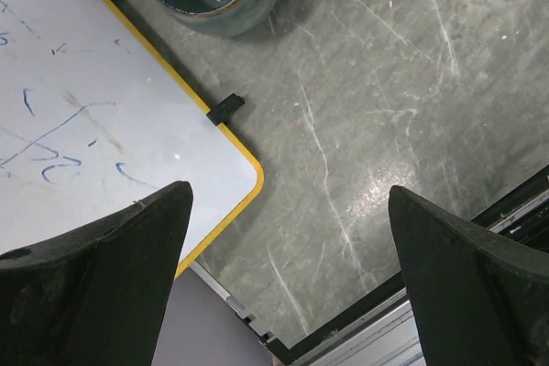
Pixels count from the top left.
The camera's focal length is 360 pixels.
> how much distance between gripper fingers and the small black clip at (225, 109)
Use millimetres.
166
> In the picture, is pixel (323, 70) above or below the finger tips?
above
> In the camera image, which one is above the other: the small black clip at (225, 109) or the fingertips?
the small black clip at (225, 109)
